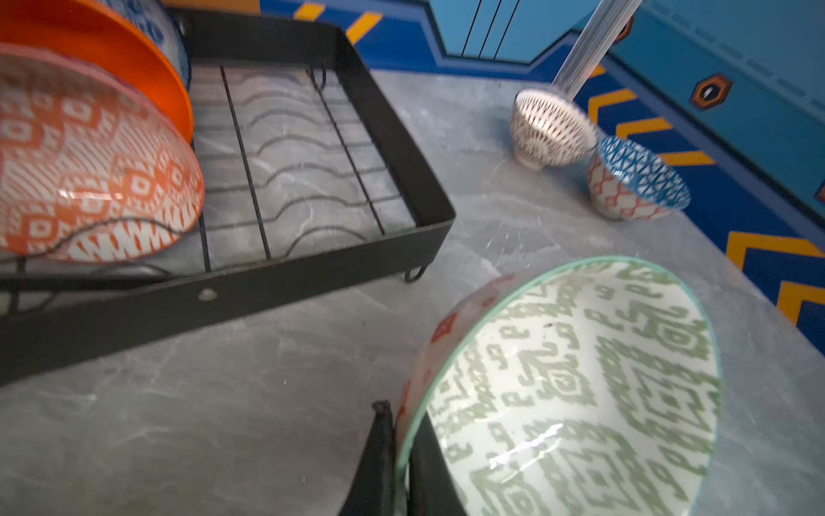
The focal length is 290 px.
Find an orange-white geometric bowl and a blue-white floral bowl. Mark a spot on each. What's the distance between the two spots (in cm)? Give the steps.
Orange-white geometric bowl: at (101, 178), depth ≈ 19.4 cm
Blue-white floral bowl: at (156, 22), depth ≈ 22.3 cm
Gap in the image plane ≈ 12.0 cm
Depth gap = 22.3 - 19.4 = 2.9 cm
Total distance = √(gap in the image plane² + depth gap²) = √(12.0² + 2.9²) = 12.3 cm
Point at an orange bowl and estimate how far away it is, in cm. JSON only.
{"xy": [73, 27], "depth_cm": 17.6}
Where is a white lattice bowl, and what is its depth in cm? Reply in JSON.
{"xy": [539, 133], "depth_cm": 33.2}
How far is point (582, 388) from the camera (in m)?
0.132
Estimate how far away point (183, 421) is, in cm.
16.5
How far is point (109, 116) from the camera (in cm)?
17.7
